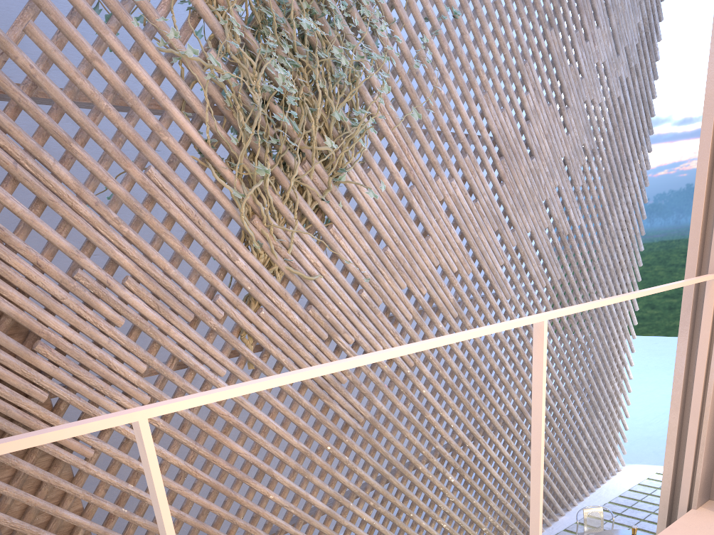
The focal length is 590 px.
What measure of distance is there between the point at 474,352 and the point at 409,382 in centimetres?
155

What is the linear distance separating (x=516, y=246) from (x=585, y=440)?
1.90 m

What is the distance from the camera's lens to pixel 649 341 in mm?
11321

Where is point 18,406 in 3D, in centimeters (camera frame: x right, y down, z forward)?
(-94, 36, 160)

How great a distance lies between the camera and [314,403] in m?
2.46

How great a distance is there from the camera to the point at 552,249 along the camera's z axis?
3877mm

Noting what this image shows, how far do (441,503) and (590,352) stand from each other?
2.09 meters

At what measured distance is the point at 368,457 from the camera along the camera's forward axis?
2595 mm

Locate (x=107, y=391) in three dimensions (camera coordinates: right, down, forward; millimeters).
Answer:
(-762, 355, 1778)

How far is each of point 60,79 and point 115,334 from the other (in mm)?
1899

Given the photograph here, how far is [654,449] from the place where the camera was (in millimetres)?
5436

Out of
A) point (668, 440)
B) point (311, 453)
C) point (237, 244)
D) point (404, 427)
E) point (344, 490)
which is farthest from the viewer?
point (404, 427)

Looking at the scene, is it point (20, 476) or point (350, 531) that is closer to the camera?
point (20, 476)

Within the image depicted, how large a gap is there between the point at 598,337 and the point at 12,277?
4.05 m

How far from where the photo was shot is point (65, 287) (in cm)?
176

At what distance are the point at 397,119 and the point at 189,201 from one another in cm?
110

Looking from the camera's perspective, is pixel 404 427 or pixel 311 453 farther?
pixel 404 427

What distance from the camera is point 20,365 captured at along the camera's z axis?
1.62 m

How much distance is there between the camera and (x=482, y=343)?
3302mm

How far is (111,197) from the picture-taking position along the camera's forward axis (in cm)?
197

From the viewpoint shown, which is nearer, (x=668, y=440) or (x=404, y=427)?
(x=668, y=440)

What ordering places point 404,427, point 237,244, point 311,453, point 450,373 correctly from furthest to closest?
point 450,373, point 404,427, point 311,453, point 237,244

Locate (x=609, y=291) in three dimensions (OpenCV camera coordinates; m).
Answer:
(1.91, 0.18, 4.73)
